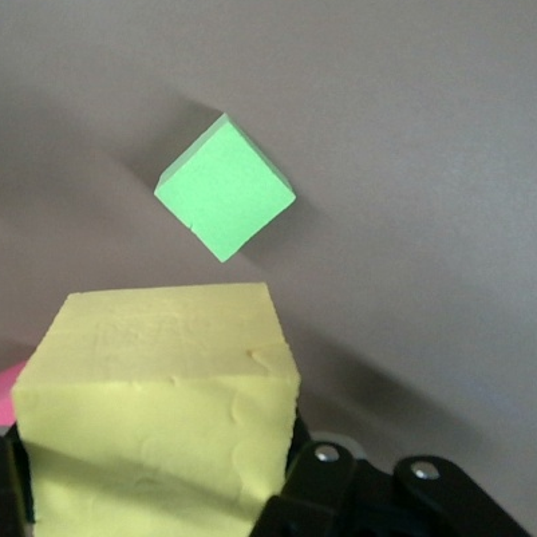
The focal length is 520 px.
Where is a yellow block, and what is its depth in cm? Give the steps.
Location: (153, 397)
Endpoints: (16, 410), (293, 410)
Size in pixels = 293 - 16 = 277 px
True size: about 6.2 cm
Depth = focal length * true size / size in pixels = 520 * 6.2 / 277 = 11.6 cm
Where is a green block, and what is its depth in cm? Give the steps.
Location: (221, 188)
Endpoints: (188, 225), (262, 153)
Size in pixels = sqrt((262 - 188)^2 + (225 - 153)^2) = 103 px
True size: about 6.0 cm
Depth = focal length * true size / size in pixels = 520 * 6.0 / 103 = 30.3 cm
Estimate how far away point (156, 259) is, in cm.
37.6
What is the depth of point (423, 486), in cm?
10.1
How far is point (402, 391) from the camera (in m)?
0.392
